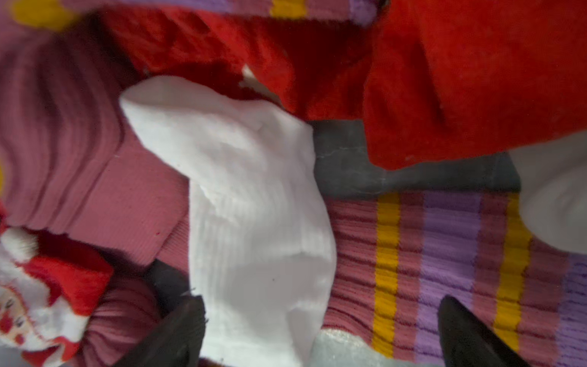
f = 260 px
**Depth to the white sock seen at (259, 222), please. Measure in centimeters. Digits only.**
10.9

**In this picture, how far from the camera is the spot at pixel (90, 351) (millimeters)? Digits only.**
153

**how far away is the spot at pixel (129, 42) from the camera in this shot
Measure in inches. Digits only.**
3.8

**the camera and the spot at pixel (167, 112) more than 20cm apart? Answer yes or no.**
no

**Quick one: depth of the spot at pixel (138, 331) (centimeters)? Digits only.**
14.4

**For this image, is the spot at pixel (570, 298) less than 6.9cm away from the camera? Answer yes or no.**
no

